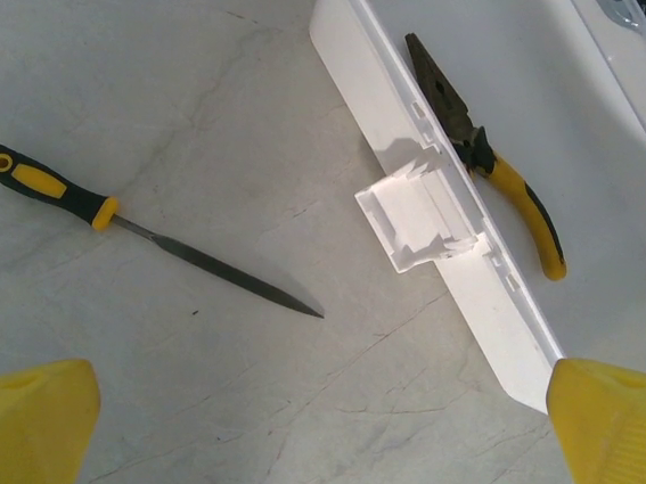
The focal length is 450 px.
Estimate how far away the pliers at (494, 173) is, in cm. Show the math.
Actual size ≈ 14.7 cm
Edges: (413, 63), (567, 270)
Size in pixels = √((567 − 413)² + (270 − 63)²) = 258 px
Depth = focal length × actual size / size in pixels = 450 × 14.7 / 258 = 25.6 cm
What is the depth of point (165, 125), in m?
0.228
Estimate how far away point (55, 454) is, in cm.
8.0
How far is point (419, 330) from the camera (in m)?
0.243
